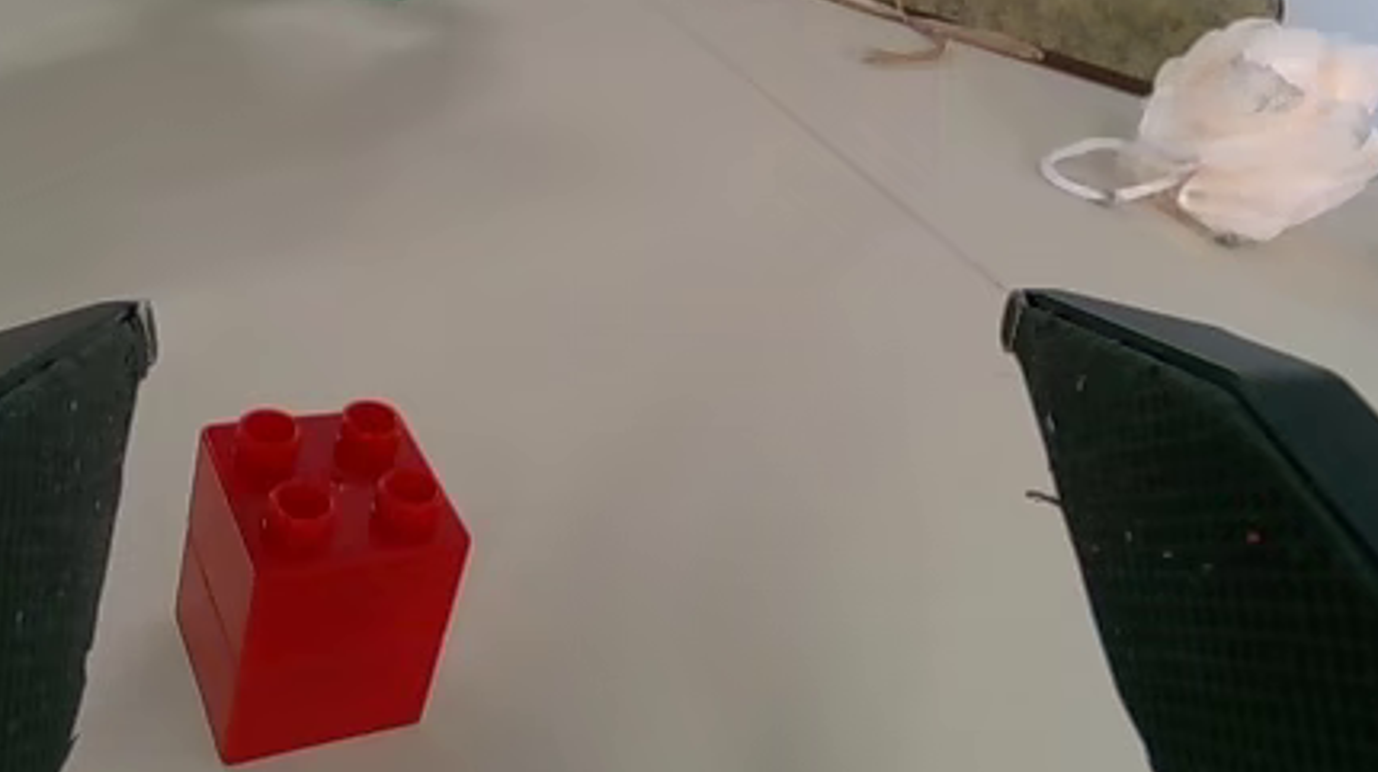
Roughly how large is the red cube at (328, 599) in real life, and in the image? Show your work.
True span ≈ 4.9 cm
Edge pixels: (286, 413), (359, 734)
Span in pixels = √((359 - 286)² + (734 - 413)²) = 329 px
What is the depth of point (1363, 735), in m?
0.063
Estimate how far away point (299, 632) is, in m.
0.169
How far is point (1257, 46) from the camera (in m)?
0.468
